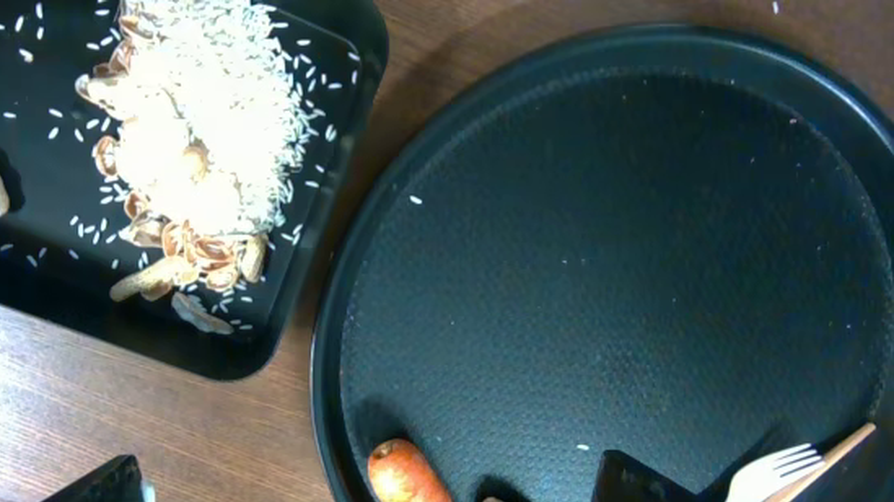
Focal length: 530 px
Pick the one closer to the gripper's fingertips: the wooden stick seen at (780,499) or the carrot seen at (411,491)?
=> The carrot.
Can you tell me if the carrot seen at (411,491) is right or left of the fork seen at (787,465) in this shot?
=> Left.
